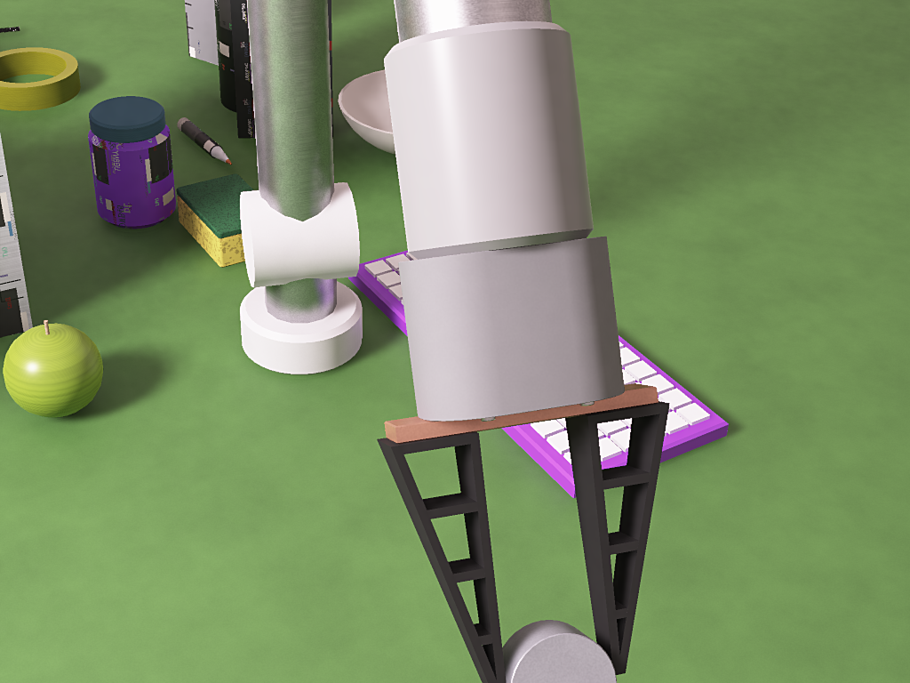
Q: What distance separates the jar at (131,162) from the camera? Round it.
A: 1.08m.
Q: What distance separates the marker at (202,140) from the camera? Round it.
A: 1.24m.
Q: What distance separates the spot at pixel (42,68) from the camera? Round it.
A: 1.37m.
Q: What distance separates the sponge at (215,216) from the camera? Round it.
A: 1.08m.
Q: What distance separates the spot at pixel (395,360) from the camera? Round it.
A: 0.99m.
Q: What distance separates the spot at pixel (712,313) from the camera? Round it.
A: 1.05m.
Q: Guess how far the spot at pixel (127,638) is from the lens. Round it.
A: 0.76m.
